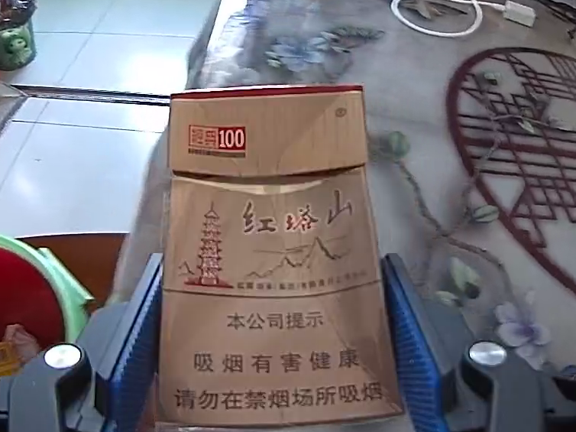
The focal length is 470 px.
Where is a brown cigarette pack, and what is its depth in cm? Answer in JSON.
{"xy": [273, 313], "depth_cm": 10.2}
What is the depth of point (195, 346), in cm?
9.8
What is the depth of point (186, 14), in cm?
204.5
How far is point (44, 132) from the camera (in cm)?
141.5
